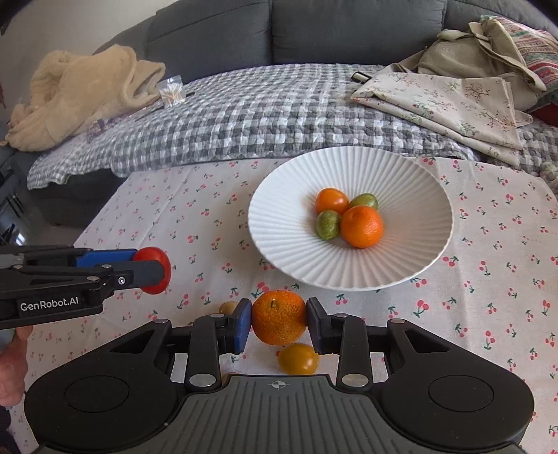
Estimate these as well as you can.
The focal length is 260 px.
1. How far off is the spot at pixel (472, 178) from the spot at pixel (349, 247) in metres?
0.215 m
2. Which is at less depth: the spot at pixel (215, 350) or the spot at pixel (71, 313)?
The spot at pixel (215, 350)
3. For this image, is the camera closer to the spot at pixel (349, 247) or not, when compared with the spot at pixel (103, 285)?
Nope
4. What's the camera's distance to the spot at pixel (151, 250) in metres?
0.189 m
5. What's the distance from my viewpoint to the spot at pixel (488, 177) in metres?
0.271 m
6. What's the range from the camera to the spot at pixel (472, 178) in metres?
0.280 m
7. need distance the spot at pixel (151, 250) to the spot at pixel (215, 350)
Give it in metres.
0.146 m
